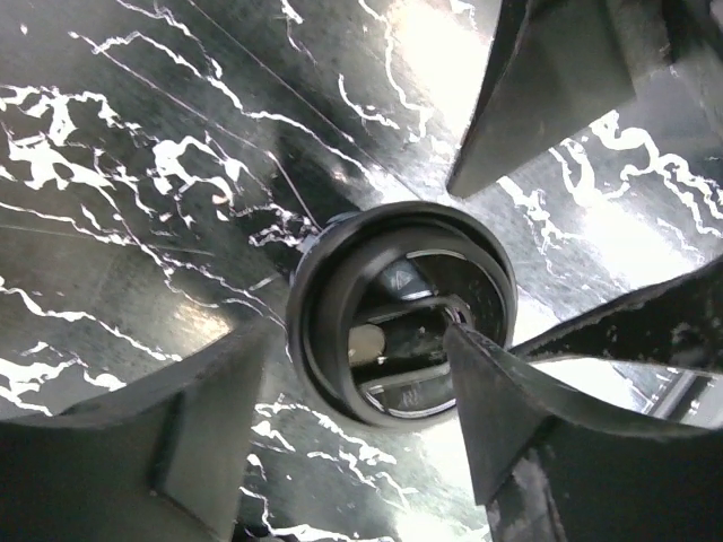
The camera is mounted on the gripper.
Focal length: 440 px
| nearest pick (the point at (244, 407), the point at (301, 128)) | The point at (244, 407). |
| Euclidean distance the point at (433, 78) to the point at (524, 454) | 0.210 metres. |
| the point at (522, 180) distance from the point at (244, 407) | 0.219 metres. |
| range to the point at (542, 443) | 0.074 metres. |
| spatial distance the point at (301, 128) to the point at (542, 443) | 0.192 metres. |
